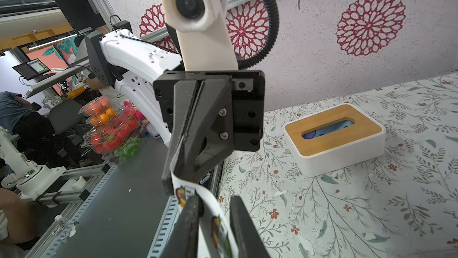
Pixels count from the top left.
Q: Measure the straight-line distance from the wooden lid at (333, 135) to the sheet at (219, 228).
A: Around 42.2 centimetres, point to point.
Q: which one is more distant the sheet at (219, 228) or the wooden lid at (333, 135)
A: My answer is the wooden lid.
